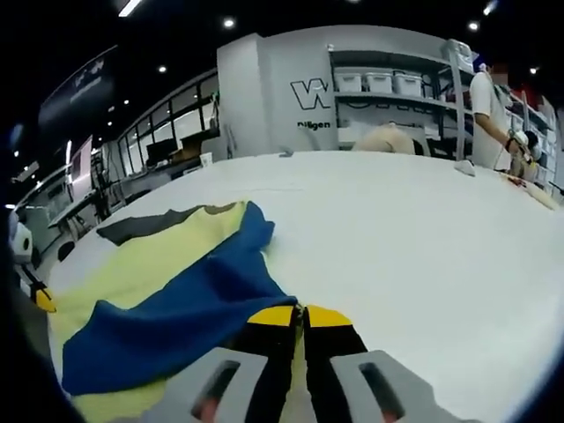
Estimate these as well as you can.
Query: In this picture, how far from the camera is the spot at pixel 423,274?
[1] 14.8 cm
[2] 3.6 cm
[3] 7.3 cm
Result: 1
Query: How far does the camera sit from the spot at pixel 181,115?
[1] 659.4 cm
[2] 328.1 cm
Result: 2
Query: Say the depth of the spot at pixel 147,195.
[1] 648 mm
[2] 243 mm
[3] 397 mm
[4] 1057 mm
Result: 1
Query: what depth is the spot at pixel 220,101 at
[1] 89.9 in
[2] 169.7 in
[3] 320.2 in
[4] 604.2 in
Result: 1
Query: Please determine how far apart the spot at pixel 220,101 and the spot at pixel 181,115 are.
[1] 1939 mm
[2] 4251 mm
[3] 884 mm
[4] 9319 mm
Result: 1
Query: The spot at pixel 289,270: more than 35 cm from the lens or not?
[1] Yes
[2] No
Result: 2
